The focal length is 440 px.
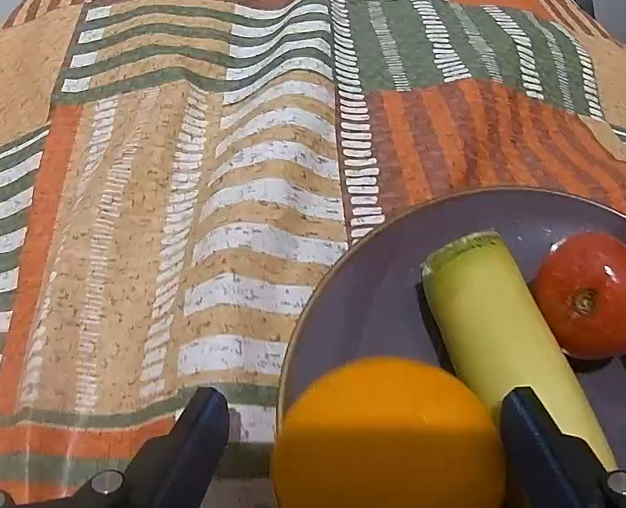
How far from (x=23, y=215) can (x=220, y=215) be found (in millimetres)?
128

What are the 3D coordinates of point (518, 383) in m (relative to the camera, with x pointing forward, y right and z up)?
(0.117, 0.061, -0.039)

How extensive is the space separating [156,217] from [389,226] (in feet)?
0.362

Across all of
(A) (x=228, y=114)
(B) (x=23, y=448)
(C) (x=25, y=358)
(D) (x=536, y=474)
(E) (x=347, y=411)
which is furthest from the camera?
(A) (x=228, y=114)

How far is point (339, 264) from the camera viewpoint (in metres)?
0.169

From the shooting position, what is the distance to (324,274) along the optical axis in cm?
18.1

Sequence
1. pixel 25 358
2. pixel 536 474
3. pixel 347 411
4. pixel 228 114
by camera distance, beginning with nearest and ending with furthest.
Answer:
pixel 536 474 < pixel 347 411 < pixel 25 358 < pixel 228 114

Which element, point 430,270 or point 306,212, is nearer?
point 430,270

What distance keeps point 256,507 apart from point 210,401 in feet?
0.153

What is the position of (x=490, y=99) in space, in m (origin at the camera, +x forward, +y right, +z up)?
(0.237, 0.103, 0.095)

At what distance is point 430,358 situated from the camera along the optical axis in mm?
147

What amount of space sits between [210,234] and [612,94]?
1.094 feet

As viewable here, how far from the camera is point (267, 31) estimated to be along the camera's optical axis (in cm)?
28.2

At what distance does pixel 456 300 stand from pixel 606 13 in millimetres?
1842

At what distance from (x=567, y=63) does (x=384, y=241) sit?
0.246 metres

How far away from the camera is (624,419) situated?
124mm

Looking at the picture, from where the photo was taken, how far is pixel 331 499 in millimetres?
91

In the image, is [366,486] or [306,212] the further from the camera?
[306,212]

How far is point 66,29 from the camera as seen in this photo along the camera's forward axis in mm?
264

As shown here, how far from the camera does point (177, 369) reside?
5.75 inches

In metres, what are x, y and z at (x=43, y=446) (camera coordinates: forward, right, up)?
(0.136, -0.108, -0.071)

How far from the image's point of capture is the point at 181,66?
25.0 centimetres

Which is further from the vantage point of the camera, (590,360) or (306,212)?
(306,212)
